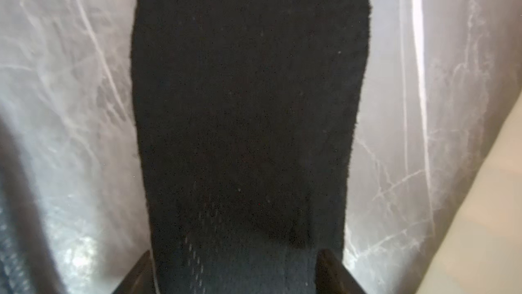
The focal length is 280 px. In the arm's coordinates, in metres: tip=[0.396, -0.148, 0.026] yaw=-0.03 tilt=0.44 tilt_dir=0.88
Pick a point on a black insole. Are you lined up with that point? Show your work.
Black insole: at (253, 24)
Going straight down, the gripper lands at: (240, 265)
Offset right in the image ~ 0.006 m
Offset up in the image ~ 0.076 m
Image right, in the arm's axes = (cos(yaw), sin(yaw)) = (cos(-0.03), sin(-0.03)) = (1.000, -0.030)
Image up, in the arm's axes = (-sin(yaw), cos(yaw)) = (0.030, 1.000)
Move = offset right * image right + offset up * image up = 0.006 * (1.000, -0.030) + 0.076 * (0.030, 1.000) = (0.008, 0.076) m
New position = tip + move = (0.396, -0.148) + (0.008, 0.076) = (0.404, -0.072) m
Distance to move = sqrt(0.008**2 + 0.076**2) = 0.076 m
Lined up (within 0.02 m)? 0.076 >= 0.02, so no
